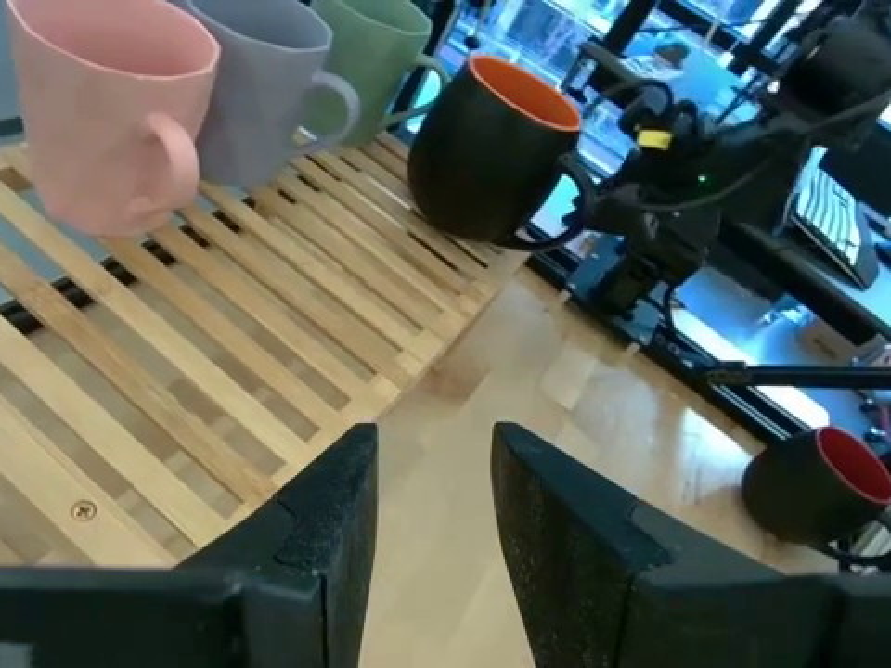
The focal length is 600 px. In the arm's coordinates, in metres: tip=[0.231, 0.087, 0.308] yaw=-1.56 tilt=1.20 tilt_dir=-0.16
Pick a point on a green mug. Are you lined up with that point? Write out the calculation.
Green mug: at (381, 28)
Spot straight below the gripper: below the image
Offset right in the image ≈ 0.008 m
Offset up in the image ≈ 0.370 m
Image right, in the arm's axes = (cos(yaw), sin(yaw)) = (cos(-1.56), sin(-1.56)) = (0.011, -1.000)
Image up, in the arm's axes = (-sin(yaw), cos(yaw)) = (1.000, 0.011)
Move = offset right × image right + offset up × image up = 0.008 × (0.011, -1.000) + 0.370 × (1.000, 0.011) = (0.370, -0.004) m
Goal = tip + move = (0.231, 0.087) + (0.370, -0.004) = (0.601, 0.083) m
Distance to move = √(0.370² + (-0.004)²) = 0.370 m
Lined up (within 0.02 m)? 0.370 ≥ 0.02, so no
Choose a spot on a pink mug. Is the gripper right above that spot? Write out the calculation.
Pink mug: at (84, 104)
Spot straight below the gripper: below the image
Offset right in the image ≈ -0.118 m
Offset up in the image ≈ 0.185 m
Image right, in the arm's axes = (cos(yaw), sin(yaw)) = (cos(-1.56), sin(-1.56)) = (0.011, -1.000)
Image up, in the arm's axes = (-sin(yaw), cos(yaw)) = (1.000, 0.011)
Move = offset right × image right + offset up × image up = -0.118 × (0.011, -1.000) + 0.185 × (1.000, 0.011) = (0.184, 0.120) m
Goal = tip + move = (0.231, 0.087) + (0.184, 0.120) = (0.415, 0.207) m
Distance to move = √(0.184² + 0.120²) = 0.220 m
Lined up (within 0.02 m)? 0.220 ≥ 0.02, so no
